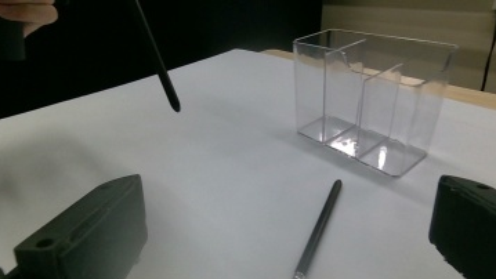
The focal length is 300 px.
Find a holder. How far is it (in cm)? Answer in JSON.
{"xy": [372, 78], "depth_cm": 23.5}
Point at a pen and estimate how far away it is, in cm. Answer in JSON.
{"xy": [303, 267], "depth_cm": 19.4}
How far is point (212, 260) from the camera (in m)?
0.21
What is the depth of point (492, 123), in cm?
31.8
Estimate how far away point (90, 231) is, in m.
0.06
